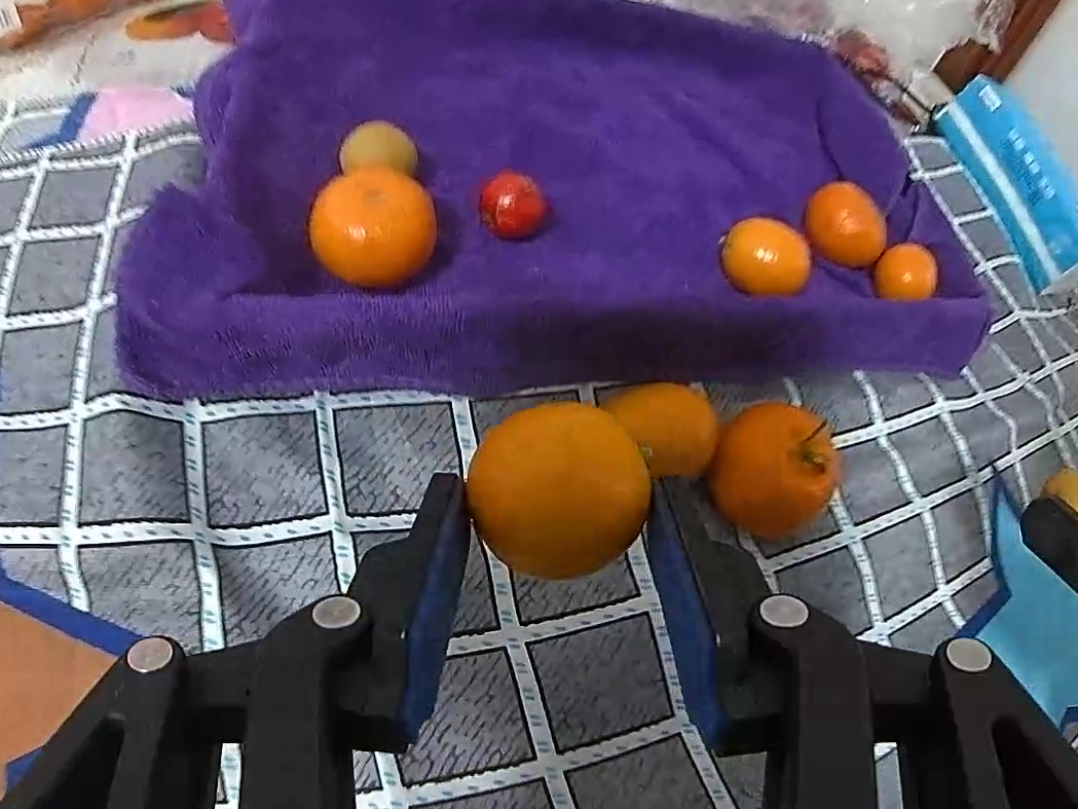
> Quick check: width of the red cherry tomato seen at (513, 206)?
1.0 in
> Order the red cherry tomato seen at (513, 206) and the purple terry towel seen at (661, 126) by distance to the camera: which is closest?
The red cherry tomato
